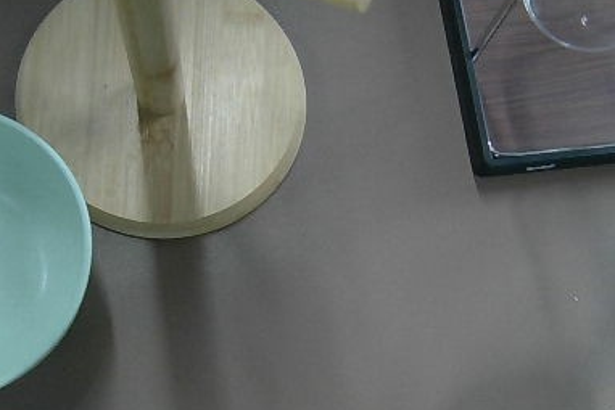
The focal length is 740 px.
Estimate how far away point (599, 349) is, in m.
0.386
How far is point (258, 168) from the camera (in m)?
0.381
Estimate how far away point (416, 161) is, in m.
0.398
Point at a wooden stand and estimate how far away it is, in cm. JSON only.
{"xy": [161, 81], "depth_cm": 34.8}
